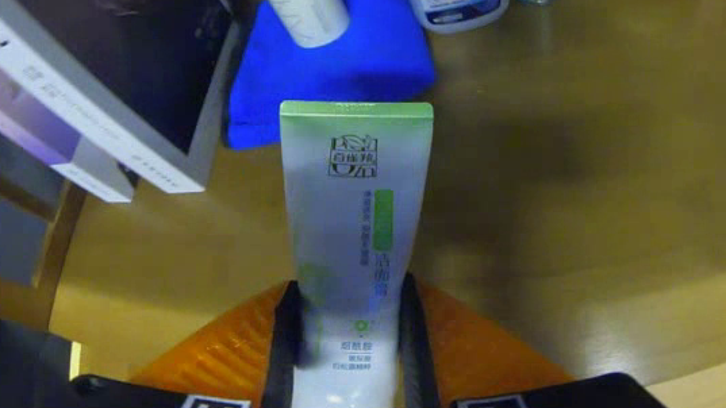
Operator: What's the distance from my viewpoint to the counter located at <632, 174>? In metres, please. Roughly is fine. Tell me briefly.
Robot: Estimated at 0.19m.
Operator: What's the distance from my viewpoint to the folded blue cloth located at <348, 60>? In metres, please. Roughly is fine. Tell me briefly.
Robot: Estimated at 0.24m.
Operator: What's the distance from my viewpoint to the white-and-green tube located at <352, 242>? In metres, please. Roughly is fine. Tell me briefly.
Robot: Estimated at 0.12m.
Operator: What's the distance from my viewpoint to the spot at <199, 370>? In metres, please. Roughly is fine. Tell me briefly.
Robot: Estimated at 0.09m.
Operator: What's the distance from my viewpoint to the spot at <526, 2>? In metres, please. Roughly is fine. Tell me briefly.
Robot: Estimated at 0.24m.
